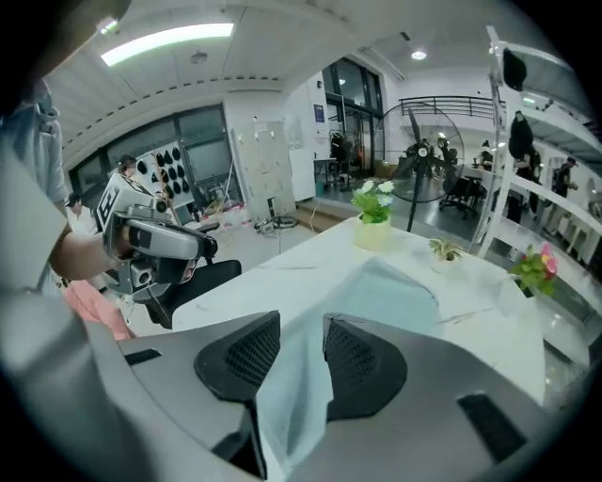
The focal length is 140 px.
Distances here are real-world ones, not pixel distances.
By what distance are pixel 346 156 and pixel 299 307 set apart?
3.925 metres

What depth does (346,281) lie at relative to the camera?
0.298 metres

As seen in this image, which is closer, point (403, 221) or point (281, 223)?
point (403, 221)

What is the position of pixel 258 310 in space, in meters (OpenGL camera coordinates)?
(-0.087, -0.131, -0.258)

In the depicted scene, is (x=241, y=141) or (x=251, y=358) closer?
(x=251, y=358)

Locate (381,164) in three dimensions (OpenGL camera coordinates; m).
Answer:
(3.031, 3.039, -4.614)

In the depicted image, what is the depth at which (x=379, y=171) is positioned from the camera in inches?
185.33

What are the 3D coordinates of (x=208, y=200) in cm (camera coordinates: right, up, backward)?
(-188.2, 85.5, -248.5)

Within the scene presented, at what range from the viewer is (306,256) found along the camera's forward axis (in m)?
0.392

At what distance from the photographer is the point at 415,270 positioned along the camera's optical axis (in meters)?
0.282

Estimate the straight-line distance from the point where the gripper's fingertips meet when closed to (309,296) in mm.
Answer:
181

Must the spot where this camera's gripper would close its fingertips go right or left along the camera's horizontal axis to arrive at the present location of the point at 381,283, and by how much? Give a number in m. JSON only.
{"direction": "right", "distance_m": 0.175}

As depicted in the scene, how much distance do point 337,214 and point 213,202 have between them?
2.324m

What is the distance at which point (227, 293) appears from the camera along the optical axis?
0.302 meters

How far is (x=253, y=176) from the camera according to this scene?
2.225 metres

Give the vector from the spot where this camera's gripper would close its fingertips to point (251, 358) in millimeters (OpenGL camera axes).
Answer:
(-24, -18, 35)

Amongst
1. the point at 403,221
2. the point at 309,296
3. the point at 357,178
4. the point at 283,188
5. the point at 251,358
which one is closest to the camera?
the point at 251,358

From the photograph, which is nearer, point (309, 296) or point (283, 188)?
point (309, 296)

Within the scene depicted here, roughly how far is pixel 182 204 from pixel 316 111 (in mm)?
3637

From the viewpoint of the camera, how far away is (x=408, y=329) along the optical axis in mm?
180

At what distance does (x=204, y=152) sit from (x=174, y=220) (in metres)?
1.462

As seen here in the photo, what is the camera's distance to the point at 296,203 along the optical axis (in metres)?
2.952

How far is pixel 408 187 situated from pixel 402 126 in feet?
19.809

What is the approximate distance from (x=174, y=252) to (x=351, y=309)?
274 millimetres

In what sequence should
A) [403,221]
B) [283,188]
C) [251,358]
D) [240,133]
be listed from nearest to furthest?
1. [251,358]
2. [403,221]
3. [240,133]
4. [283,188]

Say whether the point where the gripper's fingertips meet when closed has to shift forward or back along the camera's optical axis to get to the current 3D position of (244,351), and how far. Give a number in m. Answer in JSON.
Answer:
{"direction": "back", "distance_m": 0.040}

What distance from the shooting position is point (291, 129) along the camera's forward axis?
7.655 feet
